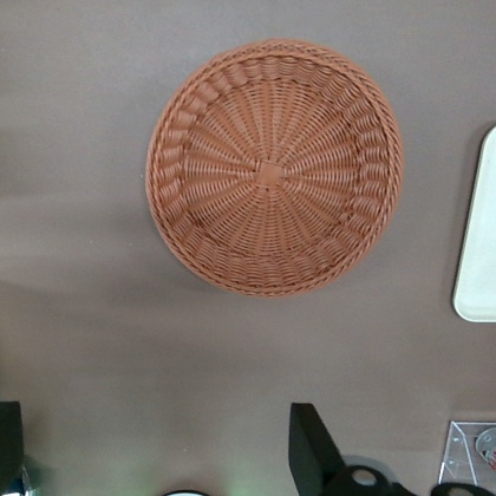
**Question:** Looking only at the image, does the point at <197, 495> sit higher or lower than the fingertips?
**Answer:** Lower

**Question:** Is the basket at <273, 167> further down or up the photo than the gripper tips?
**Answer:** Up

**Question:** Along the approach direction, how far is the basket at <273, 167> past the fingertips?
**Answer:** Approximately 42.0 cm

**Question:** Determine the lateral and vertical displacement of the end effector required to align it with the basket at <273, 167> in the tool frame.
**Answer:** Right 11.3 cm / up 10.3 cm

